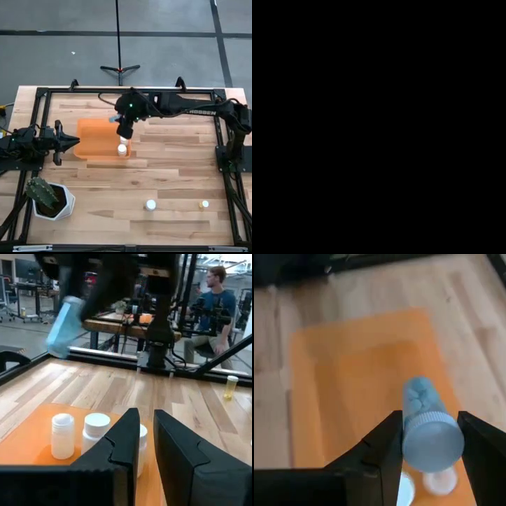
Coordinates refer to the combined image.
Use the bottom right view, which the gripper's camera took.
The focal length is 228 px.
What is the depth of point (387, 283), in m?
0.424
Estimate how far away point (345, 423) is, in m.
0.315
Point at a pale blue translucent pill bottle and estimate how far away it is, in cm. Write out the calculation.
Pixel: (425, 422)
Edge pixels: (403, 425), (458, 425)
Span in the image = 458 - 403 = 55 px
True span ≈ 2.2 cm
Distance from the camera = focal length · true span / span in the image = 228 · 2.2 / 55 = 9.1 cm
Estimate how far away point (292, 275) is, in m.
0.407
